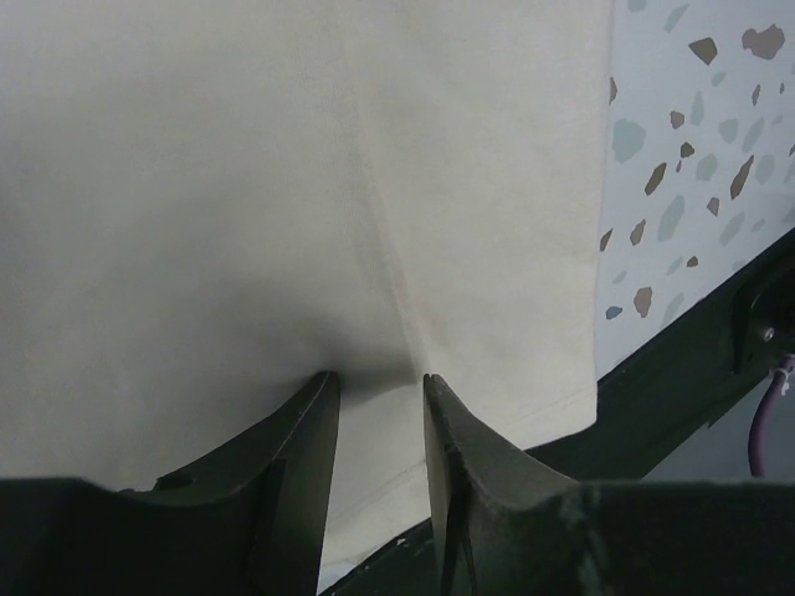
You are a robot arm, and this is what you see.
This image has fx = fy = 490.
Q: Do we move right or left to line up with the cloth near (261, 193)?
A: Left.
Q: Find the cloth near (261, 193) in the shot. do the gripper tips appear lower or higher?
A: In the shot, the gripper tips appear lower than the cloth near (261, 193).
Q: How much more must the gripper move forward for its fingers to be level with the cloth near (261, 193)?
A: Around 18 mm to go.
